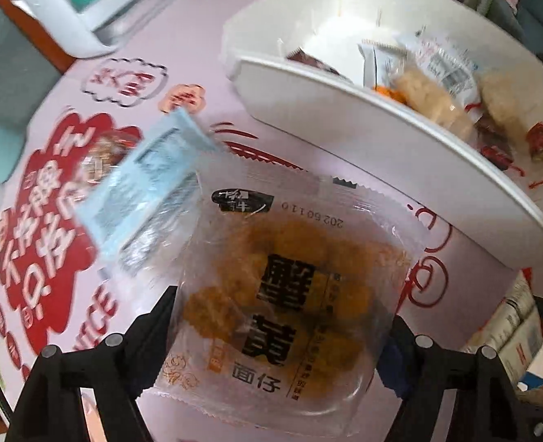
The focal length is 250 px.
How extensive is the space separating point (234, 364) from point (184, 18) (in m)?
0.467

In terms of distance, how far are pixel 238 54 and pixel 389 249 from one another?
0.456ft

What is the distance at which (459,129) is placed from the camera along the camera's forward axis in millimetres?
143

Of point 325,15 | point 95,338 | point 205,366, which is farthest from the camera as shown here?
point 325,15

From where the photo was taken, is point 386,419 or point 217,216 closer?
point 217,216

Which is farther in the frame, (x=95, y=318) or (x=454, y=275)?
(x=95, y=318)

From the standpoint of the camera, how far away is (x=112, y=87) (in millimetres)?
271

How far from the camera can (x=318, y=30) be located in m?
0.233

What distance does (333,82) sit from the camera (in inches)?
4.56

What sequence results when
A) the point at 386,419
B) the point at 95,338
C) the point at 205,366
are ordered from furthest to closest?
the point at 95,338, the point at 386,419, the point at 205,366

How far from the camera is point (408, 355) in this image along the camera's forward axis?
0.063 metres

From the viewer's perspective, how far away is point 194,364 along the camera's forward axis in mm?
75

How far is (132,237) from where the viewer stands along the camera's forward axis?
6.82 inches

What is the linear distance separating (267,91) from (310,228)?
0.120 meters

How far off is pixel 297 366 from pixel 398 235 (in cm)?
5.6

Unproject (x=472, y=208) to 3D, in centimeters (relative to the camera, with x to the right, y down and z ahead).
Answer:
(13.6, -0.9, 13.0)

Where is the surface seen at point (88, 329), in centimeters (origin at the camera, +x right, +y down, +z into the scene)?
(-17.9, 10.7, 18.2)

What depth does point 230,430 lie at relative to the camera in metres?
0.147

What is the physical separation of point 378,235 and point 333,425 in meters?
0.071

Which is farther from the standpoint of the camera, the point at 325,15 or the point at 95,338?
the point at 325,15

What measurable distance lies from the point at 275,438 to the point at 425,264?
180mm

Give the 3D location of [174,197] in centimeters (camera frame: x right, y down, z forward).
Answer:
(-7.0, -1.7, 17.2)

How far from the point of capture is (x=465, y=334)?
14.4 centimetres
